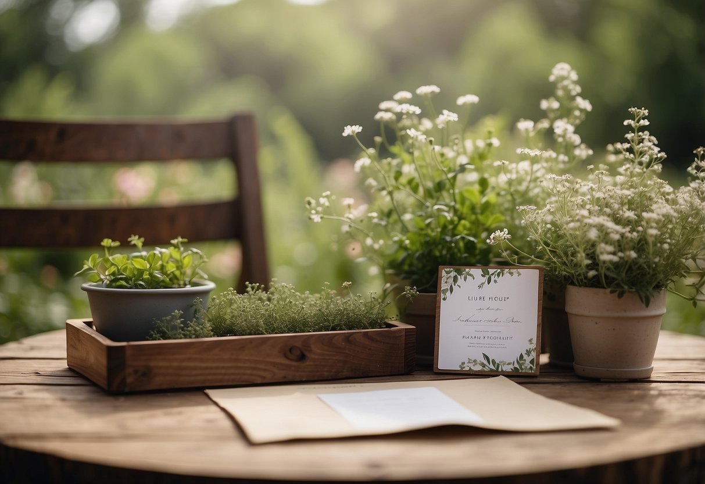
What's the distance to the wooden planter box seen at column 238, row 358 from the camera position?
101.6 cm
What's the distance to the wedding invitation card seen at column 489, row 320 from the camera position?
108.5 cm
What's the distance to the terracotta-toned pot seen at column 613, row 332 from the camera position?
103.7 cm
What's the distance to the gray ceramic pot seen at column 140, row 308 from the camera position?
102.8 cm
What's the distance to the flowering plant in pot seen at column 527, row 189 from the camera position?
116.1 cm
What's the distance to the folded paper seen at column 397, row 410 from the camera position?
91.7 cm
